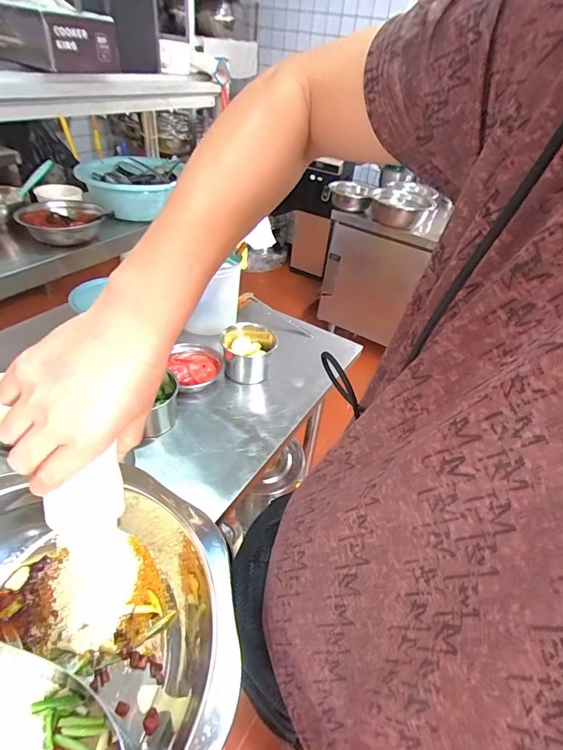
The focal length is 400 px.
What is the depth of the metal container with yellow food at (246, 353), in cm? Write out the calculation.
Edge pixels: (249, 322), (249, 385)
Physical size ~ 15.4 cm
Apparent size = 385 - 322 = 63 px
Distance from the camera = focal length * physical size / apparent size = 400 * 15.4 / 63 = 97.8 cm
